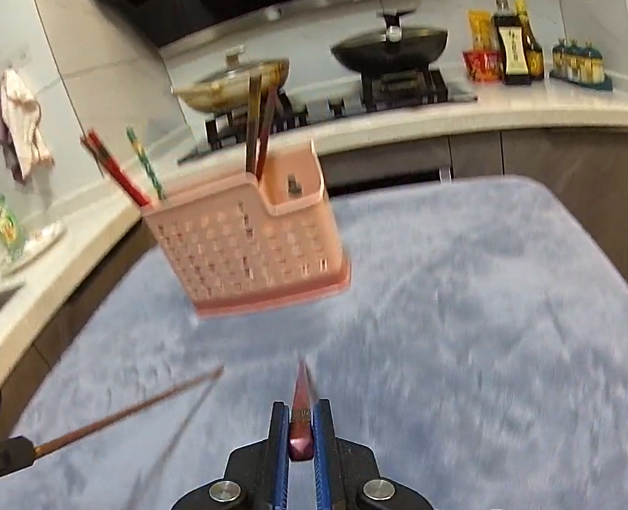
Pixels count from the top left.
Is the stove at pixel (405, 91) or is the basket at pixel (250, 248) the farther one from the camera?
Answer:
stove
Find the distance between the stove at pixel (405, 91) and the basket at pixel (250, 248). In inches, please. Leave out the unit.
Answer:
31.0
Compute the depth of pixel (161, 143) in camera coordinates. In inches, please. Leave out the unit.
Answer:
46.4
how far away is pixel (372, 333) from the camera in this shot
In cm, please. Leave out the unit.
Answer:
33.4
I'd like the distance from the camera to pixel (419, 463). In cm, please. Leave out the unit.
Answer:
21.4
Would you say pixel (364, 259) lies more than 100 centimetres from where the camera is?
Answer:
No
